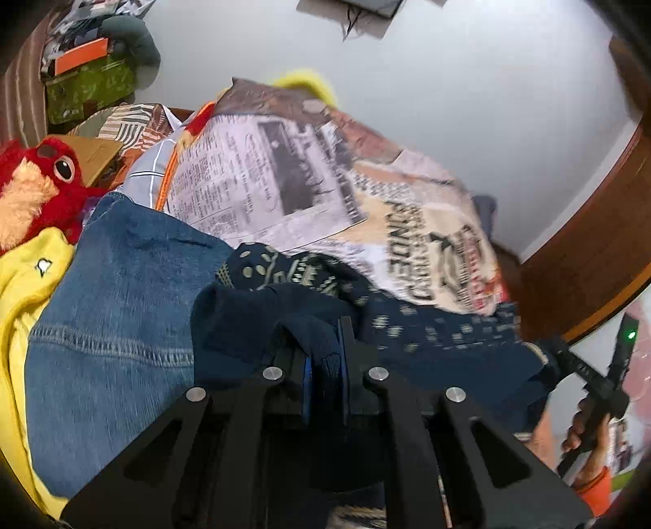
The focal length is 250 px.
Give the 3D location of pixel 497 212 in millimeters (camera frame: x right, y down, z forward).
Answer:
(1203, -350, 1428)

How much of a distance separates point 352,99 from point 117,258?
4.019ft

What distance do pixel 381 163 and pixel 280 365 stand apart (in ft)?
1.589

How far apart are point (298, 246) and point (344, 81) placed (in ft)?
3.419

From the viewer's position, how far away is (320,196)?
1.277ft

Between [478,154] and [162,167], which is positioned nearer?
[162,167]

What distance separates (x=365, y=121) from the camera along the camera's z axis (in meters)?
1.118

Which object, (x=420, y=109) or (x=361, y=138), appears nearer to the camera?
(x=361, y=138)

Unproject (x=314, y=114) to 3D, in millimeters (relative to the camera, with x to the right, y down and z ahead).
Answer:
(-22, -289, 429)

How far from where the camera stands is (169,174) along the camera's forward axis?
295 millimetres

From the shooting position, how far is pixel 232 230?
1.055 ft

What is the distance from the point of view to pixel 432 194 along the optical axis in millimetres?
472

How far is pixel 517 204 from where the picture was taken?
4.385 ft

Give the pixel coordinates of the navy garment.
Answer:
(427, 333)

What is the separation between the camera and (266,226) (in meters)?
0.342

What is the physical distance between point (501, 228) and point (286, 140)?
1.796 meters

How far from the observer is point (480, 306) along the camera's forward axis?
414 mm

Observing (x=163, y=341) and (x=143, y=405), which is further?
(x=163, y=341)
